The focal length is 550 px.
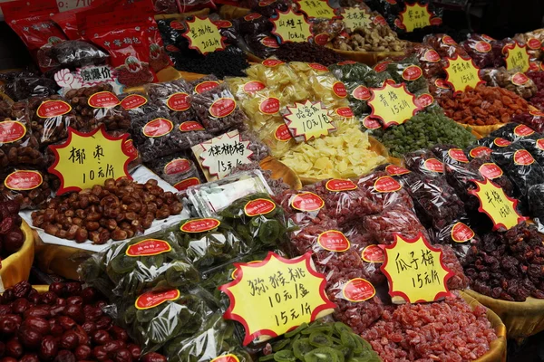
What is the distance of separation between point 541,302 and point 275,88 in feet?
5.24

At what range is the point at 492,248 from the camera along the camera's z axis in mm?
2125

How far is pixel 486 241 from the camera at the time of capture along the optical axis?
215cm

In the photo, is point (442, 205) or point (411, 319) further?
point (442, 205)

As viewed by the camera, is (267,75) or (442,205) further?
(267,75)

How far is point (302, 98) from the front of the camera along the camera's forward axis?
2873mm

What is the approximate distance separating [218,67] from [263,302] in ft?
6.39

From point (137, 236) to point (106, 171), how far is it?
1.41 ft

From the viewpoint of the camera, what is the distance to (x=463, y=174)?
2.33 metres

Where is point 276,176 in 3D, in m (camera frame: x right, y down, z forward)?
(0.02, -0.02, 2.48)

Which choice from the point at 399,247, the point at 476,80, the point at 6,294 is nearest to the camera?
the point at 6,294

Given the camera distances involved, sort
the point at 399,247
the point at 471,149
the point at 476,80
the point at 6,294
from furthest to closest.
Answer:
1. the point at 476,80
2. the point at 471,149
3. the point at 399,247
4. the point at 6,294

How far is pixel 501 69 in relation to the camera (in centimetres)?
372

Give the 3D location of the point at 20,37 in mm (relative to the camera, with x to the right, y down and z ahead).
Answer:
(-1294, -739, 2846)

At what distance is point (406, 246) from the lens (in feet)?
6.15

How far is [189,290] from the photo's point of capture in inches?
63.8

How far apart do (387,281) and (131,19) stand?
2066 mm

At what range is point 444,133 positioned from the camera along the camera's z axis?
290 cm

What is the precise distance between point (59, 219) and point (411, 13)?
3.46 m

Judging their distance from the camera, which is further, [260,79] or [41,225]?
[260,79]

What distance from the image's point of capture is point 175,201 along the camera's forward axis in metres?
2.09

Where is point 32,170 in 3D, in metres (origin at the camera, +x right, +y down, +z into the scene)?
(-0.89, -0.04, 2.06)

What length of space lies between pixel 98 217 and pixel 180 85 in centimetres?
97
